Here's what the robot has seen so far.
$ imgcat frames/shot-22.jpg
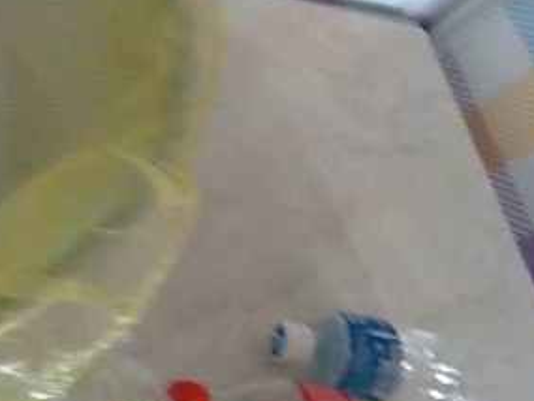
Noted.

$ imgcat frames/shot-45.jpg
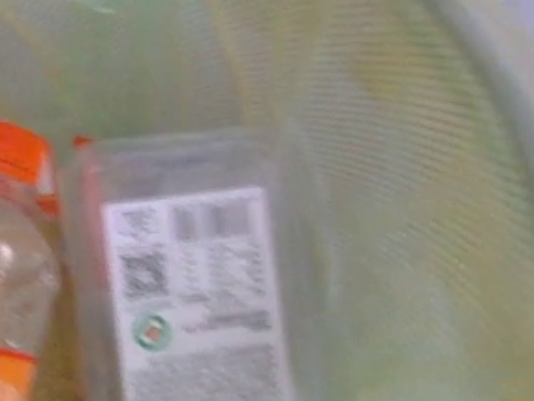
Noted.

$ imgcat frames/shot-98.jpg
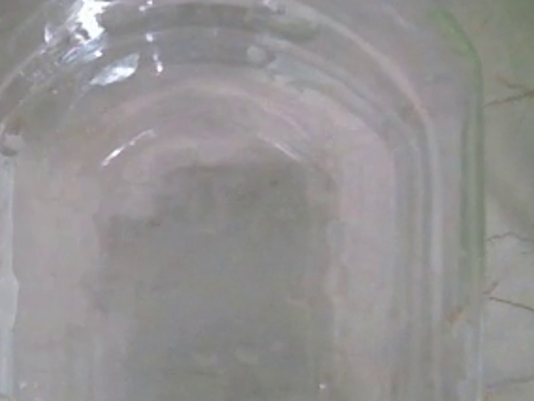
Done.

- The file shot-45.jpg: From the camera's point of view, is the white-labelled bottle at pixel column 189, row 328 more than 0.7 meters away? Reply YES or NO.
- NO
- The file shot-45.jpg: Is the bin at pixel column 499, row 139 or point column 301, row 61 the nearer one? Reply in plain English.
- Checking the bin at pixel column 499, row 139 against point column 301, row 61, the one with less depth is the bin at pixel column 499, row 139.
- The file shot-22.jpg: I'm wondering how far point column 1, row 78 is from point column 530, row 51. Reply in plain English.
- Point column 1, row 78 lies at a distance from point column 530, row 51 of about 0.737 meters.
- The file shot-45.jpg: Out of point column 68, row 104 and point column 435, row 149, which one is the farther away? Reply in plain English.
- Of the pair point column 68, row 104 and point column 435, row 149, the one farther out is point column 68, row 104.
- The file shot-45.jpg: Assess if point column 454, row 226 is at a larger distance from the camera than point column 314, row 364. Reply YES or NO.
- NO
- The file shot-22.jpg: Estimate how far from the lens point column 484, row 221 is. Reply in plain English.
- Relative to the camera, point column 484, row 221 sits at a depth of 0.832 meters.
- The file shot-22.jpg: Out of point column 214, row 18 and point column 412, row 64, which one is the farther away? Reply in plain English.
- Between point column 214, row 18 and point column 412, row 64, the more distant from the lens is point column 412, row 64.
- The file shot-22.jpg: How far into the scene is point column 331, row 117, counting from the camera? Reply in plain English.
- The camera's distance to point column 331, row 117 comes out to 0.749 meters.
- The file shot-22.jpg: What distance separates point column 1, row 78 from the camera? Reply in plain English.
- Measured from the camera, point column 1, row 78 is 0.337 meters away.
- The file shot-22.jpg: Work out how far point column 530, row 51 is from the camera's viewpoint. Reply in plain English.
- Relative to the camera, point column 530, row 51 sits at a depth of 0.915 meters.
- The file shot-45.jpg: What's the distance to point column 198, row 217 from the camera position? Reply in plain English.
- Point column 198, row 217 appears at a camera distance of 0.271 meters.
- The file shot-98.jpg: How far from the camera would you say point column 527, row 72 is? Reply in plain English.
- Point column 527, row 72 has a depth from the camera of 0.147 meters.
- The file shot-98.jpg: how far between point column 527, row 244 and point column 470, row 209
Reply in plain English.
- Measured point to point, point column 527, row 244 and point column 470, row 209 are 0.012 meters apart.
